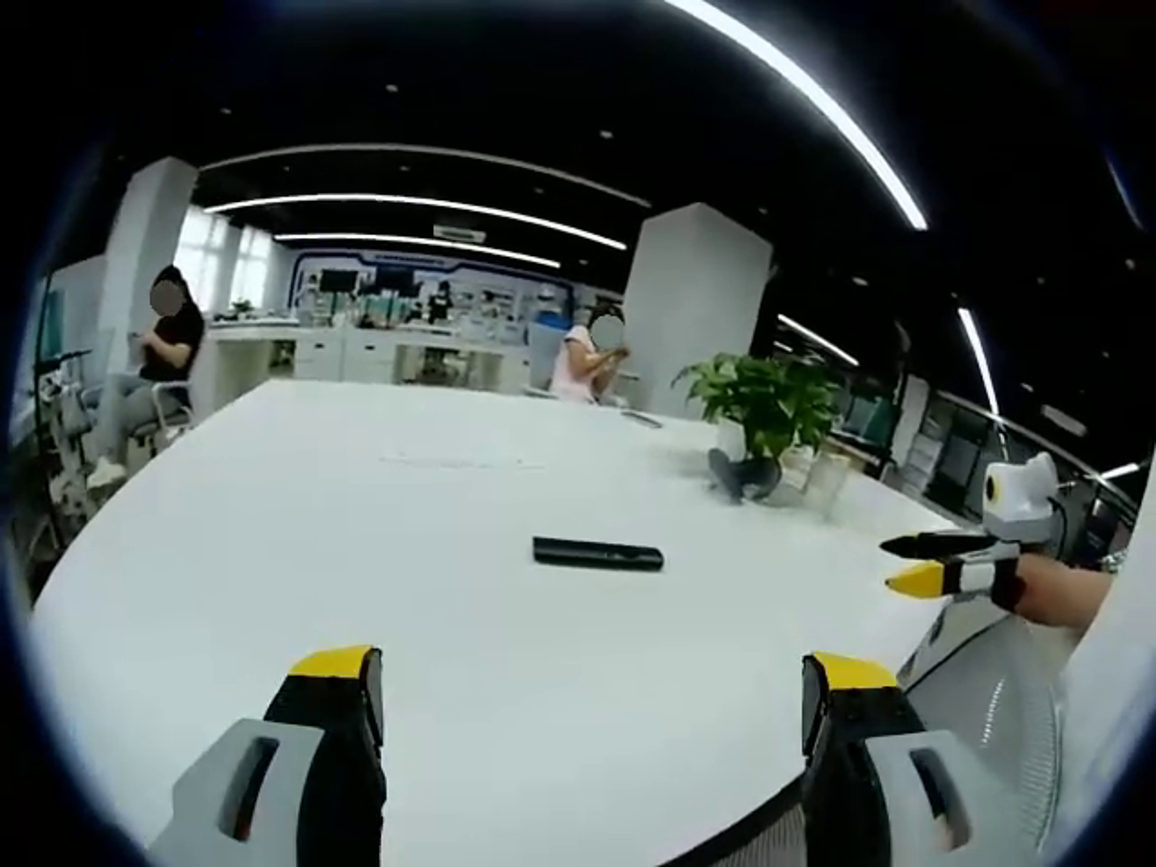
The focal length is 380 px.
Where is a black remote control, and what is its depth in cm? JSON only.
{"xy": [598, 557], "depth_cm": 41.3}
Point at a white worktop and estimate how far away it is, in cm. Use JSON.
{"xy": [452, 488], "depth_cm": 50.3}
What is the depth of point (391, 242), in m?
3.976
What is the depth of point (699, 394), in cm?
81.1
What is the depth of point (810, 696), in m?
0.081
